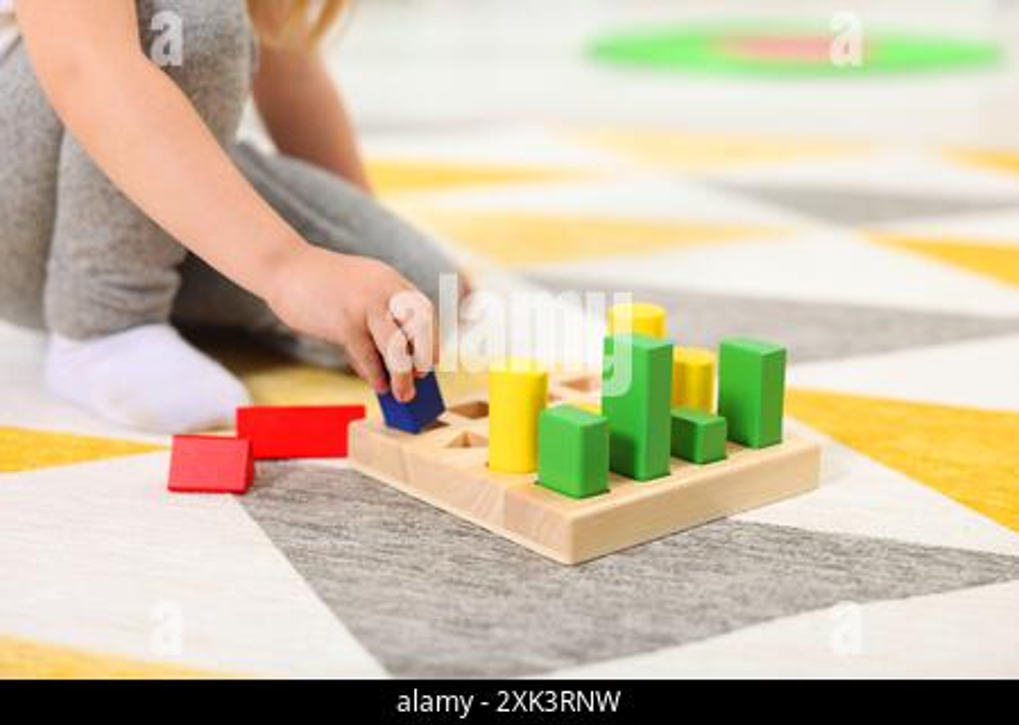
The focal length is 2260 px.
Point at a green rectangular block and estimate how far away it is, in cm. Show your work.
Pixel: (637, 404)
Edge pixels: (635, 336), (641, 479)
Apparent size = sqrt((641 - 635)**2 + (479 - 336)**2) = 143 px
True size ~ 7.6 cm
Distance from the camera = focal length * true size / apparent size = 2260 * 7.6 / 143 = 120.1 cm
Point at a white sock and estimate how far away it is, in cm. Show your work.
Pixel: (146, 381)
Edge pixels: (46, 361), (247, 402)
Apparent size = sqrt((247 - 46)**2 + (402 - 361)**2) = 205 px
True size ~ 12.5 cm
Distance from the camera = focal length * true size / apparent size = 2260 * 12.5 / 205 = 137.8 cm
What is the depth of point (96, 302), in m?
1.395
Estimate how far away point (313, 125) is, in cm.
165.2
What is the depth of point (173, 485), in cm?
125.2
